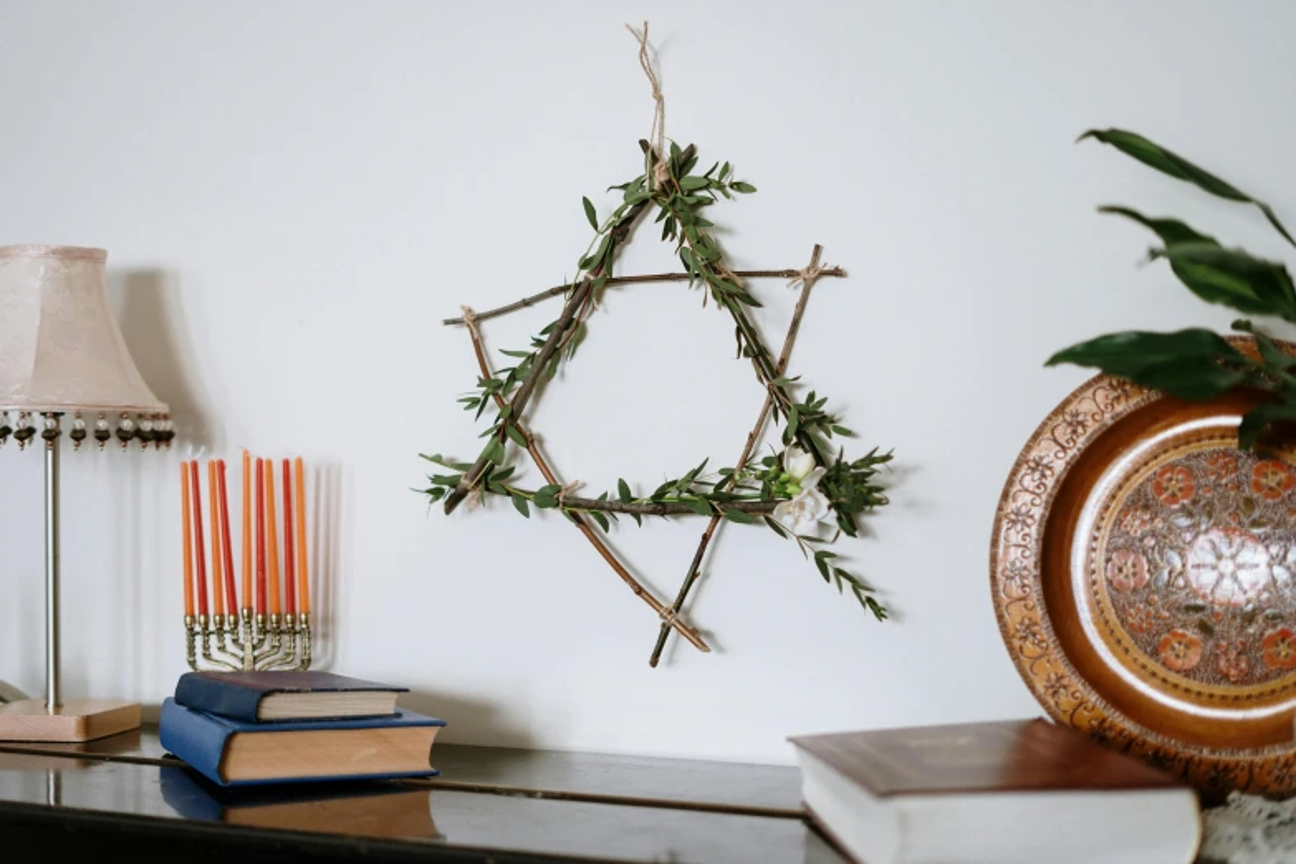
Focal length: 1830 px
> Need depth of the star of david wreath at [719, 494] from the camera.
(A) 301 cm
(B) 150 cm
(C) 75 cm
(B) 150 cm
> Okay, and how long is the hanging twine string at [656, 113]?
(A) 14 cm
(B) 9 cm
(A) 14 cm
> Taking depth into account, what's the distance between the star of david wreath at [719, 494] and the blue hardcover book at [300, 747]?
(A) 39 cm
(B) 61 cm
(A) 39 cm
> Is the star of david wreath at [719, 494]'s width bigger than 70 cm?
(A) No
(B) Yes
(A) No
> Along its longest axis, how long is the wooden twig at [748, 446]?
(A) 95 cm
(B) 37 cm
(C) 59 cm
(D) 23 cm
(B) 37 cm
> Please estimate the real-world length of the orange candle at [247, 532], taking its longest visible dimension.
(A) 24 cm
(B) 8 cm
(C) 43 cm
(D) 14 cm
(D) 14 cm
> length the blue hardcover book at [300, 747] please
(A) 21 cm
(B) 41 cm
(A) 21 cm
